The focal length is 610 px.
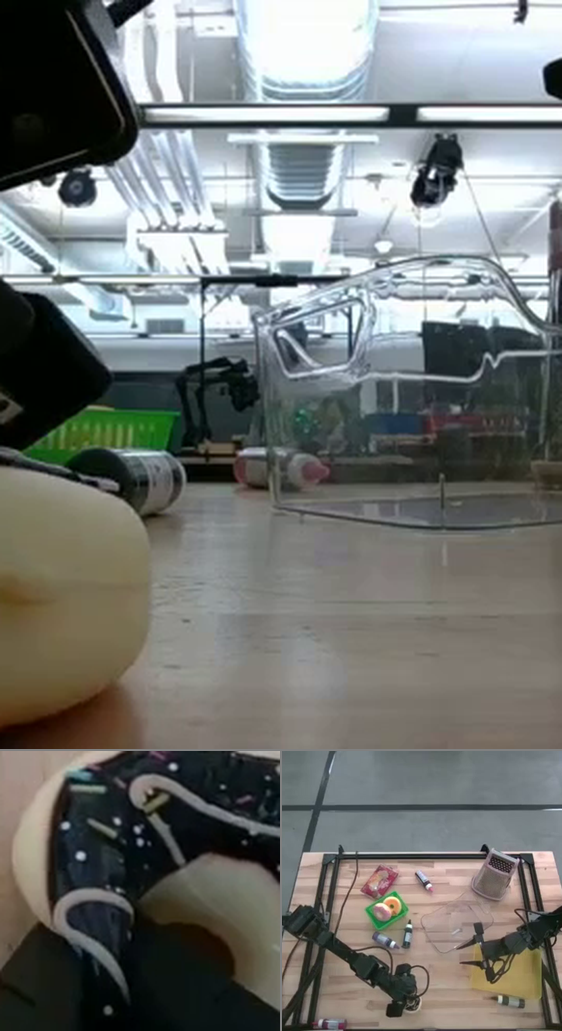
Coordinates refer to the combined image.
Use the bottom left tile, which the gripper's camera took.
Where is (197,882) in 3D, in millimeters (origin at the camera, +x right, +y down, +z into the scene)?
(9, -2, 100)

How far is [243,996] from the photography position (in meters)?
0.076

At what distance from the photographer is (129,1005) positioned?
85 mm

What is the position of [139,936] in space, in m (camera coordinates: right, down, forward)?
(-0.001, 0.007, 0.094)

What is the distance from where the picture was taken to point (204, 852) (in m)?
0.098

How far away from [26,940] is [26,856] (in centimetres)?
1.3

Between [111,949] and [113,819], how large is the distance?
0.019 metres

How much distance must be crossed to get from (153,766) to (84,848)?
1.8cm

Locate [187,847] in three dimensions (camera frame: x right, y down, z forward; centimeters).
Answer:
(0.7, -0.7, 9.7)

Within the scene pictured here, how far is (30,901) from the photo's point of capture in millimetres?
89

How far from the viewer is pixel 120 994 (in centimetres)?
8.4

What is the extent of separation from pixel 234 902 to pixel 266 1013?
31 millimetres

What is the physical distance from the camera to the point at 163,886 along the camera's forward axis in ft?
0.326

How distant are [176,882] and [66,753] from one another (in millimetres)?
35

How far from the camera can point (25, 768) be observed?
109 mm

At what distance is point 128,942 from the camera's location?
88 mm

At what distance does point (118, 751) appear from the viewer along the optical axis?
9.4 centimetres

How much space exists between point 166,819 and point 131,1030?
0.031 m
